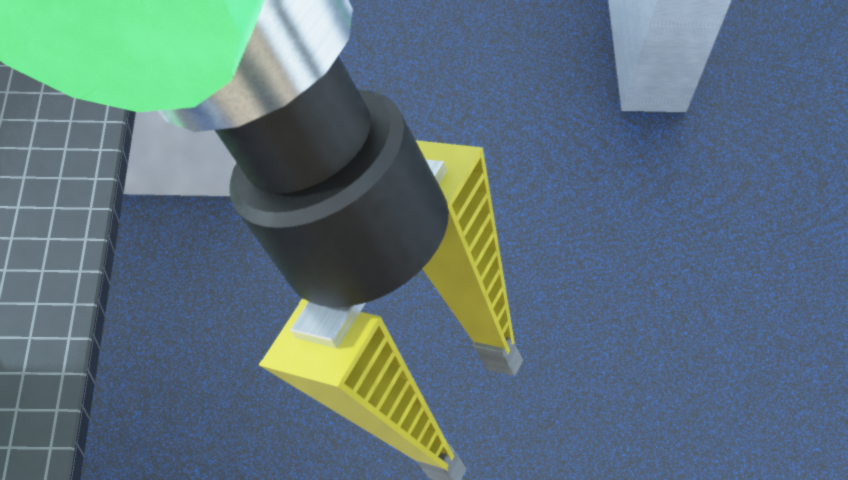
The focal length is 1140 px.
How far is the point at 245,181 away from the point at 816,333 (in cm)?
152.7

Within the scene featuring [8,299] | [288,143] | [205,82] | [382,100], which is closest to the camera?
[205,82]

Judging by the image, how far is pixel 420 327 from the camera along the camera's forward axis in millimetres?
1741

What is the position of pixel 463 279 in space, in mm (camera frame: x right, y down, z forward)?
(17, 17, 488)

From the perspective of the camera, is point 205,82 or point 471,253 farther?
point 471,253

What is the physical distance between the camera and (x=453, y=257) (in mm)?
477

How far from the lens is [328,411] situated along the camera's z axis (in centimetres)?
166.4

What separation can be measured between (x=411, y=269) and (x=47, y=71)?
14.4 centimetres

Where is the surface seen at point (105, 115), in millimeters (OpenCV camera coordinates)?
(-253, -99, 906)

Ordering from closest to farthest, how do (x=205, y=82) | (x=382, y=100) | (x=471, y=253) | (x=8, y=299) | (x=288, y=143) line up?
1. (x=205, y=82)
2. (x=288, y=143)
3. (x=382, y=100)
4. (x=471, y=253)
5. (x=8, y=299)

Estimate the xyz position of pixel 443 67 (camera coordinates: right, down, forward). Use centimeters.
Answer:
(3.4, -30.3, 200.3)

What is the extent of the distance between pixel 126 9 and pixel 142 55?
18 mm

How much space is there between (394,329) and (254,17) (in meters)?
1.432

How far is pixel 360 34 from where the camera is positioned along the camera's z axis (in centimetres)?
203.3

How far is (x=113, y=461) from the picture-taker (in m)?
1.611

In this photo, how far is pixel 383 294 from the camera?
41.3cm

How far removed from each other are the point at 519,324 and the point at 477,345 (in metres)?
1.233

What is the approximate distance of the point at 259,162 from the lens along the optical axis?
38.0 centimetres

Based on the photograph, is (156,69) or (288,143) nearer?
(156,69)

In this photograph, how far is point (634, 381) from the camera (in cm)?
171.1

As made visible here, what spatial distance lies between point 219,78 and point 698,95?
177.7cm

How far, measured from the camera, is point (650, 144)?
6.360 ft

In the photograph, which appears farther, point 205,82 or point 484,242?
point 484,242
